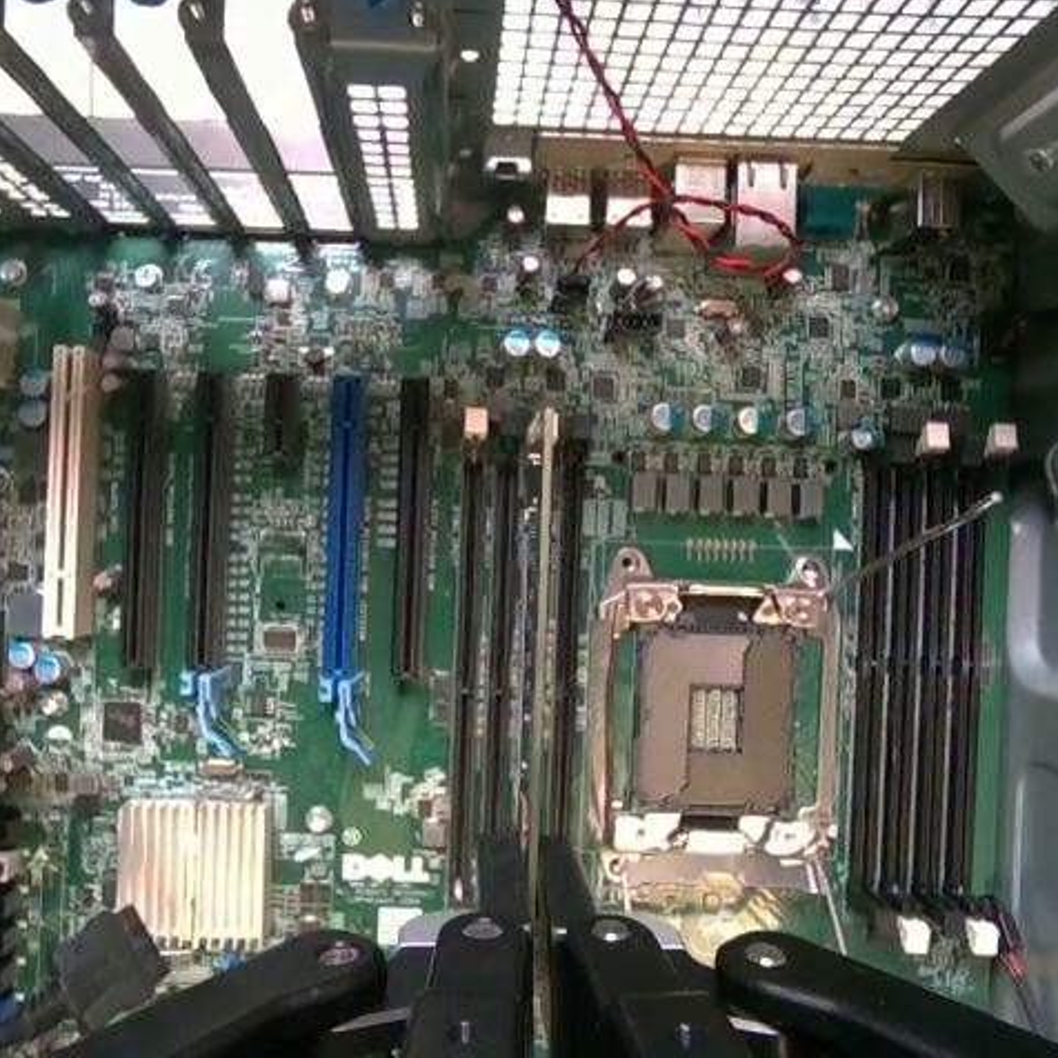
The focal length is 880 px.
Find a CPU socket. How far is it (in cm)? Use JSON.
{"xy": [716, 712], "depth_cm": 27.1}
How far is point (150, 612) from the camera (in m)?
0.266
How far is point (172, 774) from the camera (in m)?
0.270
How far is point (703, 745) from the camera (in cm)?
27.1
